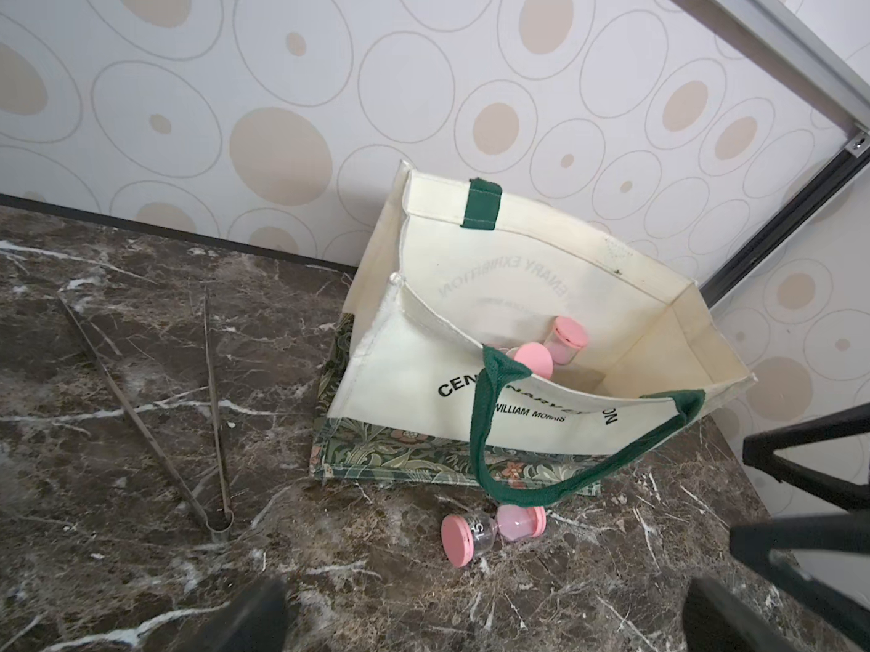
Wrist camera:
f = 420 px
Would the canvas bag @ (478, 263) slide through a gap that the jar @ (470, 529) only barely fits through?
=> No
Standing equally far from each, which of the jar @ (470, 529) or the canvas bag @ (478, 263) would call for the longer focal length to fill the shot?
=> The jar
